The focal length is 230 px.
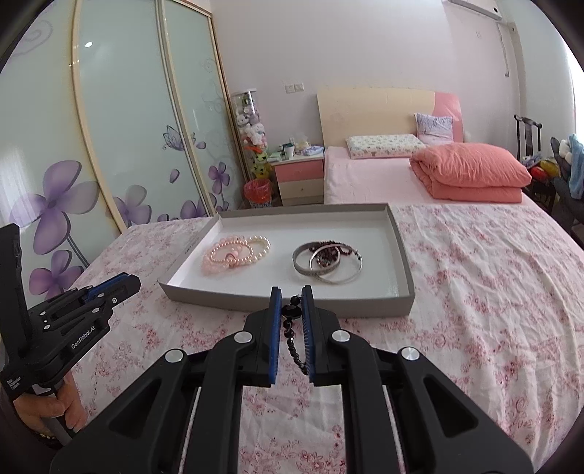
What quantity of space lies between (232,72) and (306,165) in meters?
1.27

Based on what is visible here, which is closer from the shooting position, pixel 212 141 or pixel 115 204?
pixel 115 204

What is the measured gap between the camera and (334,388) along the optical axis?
164 mm

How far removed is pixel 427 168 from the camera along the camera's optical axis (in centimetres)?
110.7

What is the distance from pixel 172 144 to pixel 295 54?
1428 millimetres

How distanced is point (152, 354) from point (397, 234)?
0.36 meters

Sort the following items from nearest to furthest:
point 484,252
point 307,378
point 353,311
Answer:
point 307,378 → point 353,311 → point 484,252

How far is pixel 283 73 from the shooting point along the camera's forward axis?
5.695 ft

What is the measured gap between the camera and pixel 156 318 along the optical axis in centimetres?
26.5

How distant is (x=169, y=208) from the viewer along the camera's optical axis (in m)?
1.27

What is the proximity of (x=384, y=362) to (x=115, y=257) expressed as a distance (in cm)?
60.6

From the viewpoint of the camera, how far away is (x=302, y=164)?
188.7cm

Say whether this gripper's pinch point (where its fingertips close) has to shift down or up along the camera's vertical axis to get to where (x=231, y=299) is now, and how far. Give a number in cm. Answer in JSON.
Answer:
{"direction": "down", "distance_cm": 3.6}

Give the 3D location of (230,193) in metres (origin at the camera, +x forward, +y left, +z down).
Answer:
(2.038, 0.571, -0.407)

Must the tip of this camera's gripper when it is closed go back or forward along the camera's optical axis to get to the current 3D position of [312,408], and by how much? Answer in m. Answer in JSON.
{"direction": "forward", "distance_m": 0.022}

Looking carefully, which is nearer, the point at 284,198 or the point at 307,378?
the point at 307,378

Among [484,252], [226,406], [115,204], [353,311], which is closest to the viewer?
[226,406]

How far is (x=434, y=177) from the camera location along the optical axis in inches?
38.36

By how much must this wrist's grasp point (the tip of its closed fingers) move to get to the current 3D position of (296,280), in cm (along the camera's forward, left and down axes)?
(16.0, -0.6, 2.0)

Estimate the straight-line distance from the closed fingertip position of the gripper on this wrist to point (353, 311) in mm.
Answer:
114

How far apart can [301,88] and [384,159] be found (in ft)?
3.45

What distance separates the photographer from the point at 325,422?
0.14 metres

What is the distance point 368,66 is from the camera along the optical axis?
5.147ft

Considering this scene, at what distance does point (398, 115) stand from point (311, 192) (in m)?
1.14

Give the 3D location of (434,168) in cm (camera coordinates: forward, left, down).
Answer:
(93.8, -72.7, -34.4)

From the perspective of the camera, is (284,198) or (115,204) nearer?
(115,204)

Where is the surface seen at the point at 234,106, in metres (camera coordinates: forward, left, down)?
(1.884, 0.558, -1.273)
